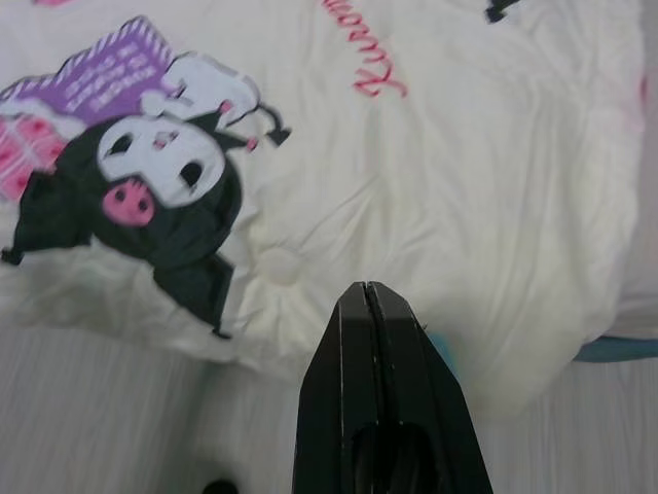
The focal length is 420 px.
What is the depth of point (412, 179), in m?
0.33
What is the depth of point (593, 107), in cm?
33.9
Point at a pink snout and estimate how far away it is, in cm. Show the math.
Position in the image: (129, 205)
Endpoints: (103, 202), (153, 202)
Apparent span = 153 - 103 = 50 px
Actual span: about 4.0 cm
Depth = focal length * actual span / apparent span = 420 * 4.0 / 50 = 33.6 cm
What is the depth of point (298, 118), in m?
0.35
